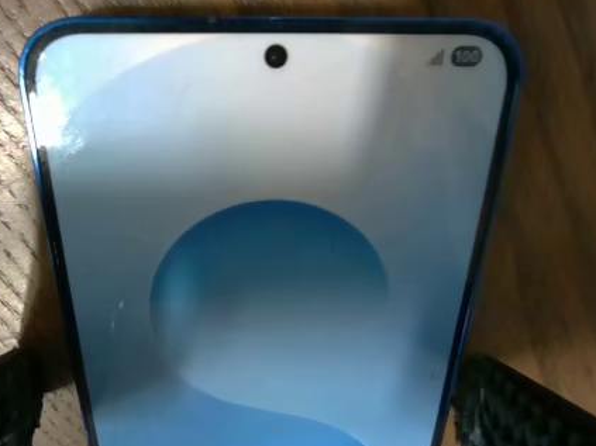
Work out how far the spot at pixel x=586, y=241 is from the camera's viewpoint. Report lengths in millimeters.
Approx. 99 millimeters.
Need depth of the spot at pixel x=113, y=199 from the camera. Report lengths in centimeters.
Approx. 7.7 centimeters.
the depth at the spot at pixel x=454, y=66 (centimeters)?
Approx. 7.9 centimeters.
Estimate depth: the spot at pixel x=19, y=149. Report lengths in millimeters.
Approx. 73 millimeters.
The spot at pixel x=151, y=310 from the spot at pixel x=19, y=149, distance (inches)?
Approx. 1.5 inches.
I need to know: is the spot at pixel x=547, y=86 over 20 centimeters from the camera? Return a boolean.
False
